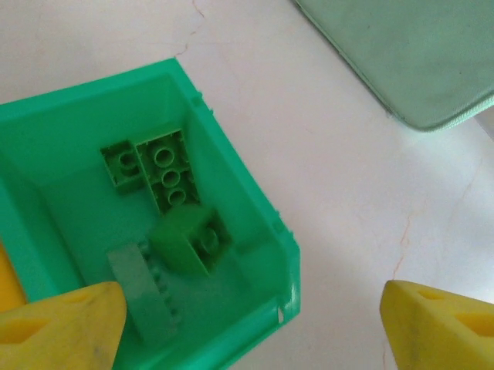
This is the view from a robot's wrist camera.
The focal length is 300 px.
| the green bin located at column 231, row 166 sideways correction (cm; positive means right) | -1.1 |
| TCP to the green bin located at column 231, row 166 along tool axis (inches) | 3.6 |
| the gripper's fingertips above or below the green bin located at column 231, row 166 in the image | below |
